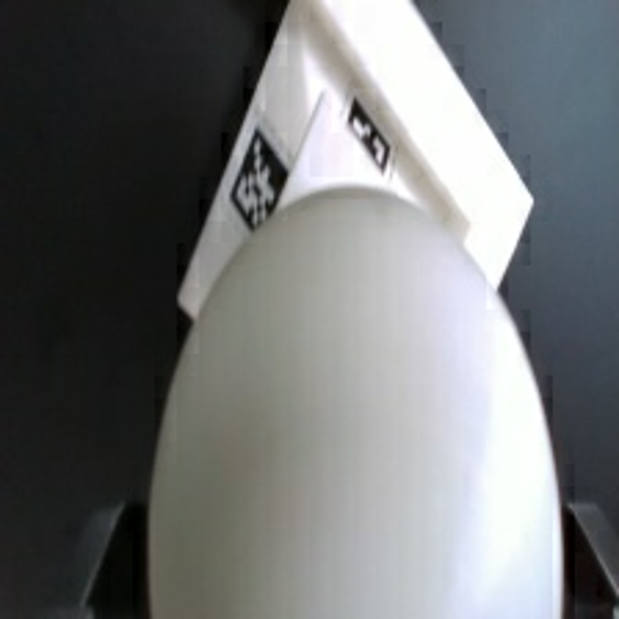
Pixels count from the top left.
### Work out how far the spot at pixel (6,498) is from the camera's viewpoint.
19.5 centimeters

### How far back from the lens is the spot at pixel (529,51)?
20.0 centimeters

### How far into the scene is the spot at pixel (147,332), counting from the camera?
19.3 centimeters

### Estimate depth: the spot at pixel (186,117).
18.1 centimeters

